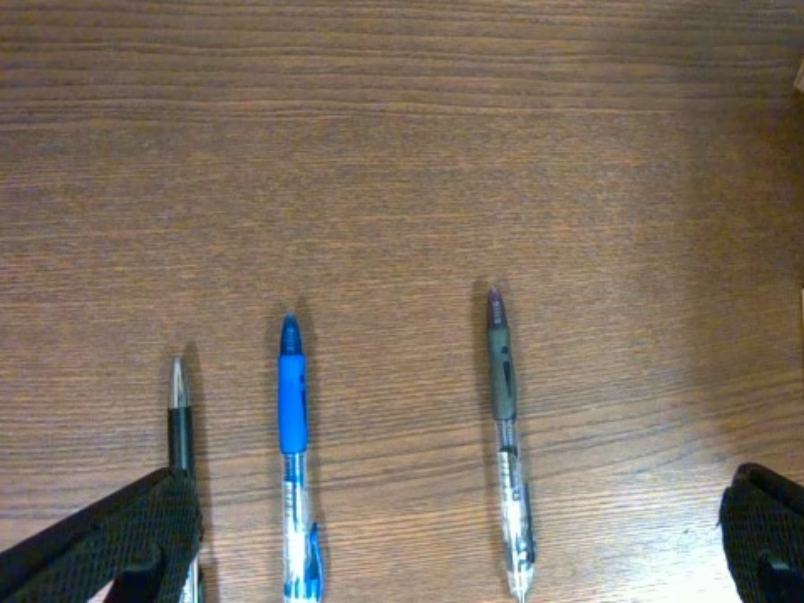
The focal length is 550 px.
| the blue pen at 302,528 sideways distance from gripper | left by 7.1 centimetres |
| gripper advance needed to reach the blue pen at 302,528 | 9.4 centimetres |
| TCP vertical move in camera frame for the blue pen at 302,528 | down |
